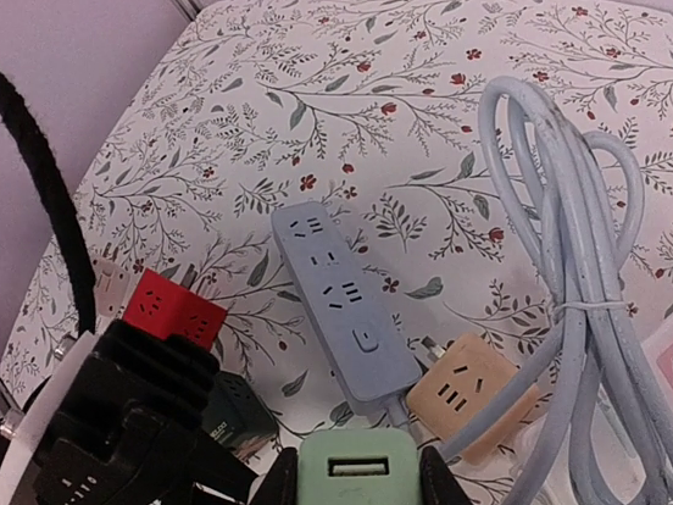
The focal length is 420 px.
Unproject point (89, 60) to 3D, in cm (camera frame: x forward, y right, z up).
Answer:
(53.6, -39.7, 30.4)

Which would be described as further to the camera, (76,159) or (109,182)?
(76,159)

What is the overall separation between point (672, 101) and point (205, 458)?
0.436 m

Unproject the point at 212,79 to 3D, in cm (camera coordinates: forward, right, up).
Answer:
(51.1, -16.8, 23.1)

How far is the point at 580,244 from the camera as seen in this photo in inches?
4.07

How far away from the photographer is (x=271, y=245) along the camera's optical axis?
36.3 centimetres

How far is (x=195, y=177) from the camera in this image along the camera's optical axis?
43.8cm

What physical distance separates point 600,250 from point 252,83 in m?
0.459

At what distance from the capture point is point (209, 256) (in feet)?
1.260

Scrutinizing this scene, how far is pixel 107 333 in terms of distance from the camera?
0.066 m

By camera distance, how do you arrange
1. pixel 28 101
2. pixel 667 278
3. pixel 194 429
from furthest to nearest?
pixel 28 101
pixel 667 278
pixel 194 429

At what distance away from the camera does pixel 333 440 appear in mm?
82

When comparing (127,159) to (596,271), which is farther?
(127,159)

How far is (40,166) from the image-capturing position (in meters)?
0.074

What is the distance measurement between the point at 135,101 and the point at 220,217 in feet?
1.086

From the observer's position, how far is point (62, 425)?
5.7cm

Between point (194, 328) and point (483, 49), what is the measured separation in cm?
37.9

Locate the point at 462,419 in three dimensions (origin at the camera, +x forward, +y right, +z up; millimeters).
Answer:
(203, 67, -89)

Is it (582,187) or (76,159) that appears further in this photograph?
(76,159)

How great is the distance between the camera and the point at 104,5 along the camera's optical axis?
519 millimetres

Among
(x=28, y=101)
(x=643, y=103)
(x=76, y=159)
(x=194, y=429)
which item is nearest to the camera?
(x=194, y=429)

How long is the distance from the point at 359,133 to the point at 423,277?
15.7 cm
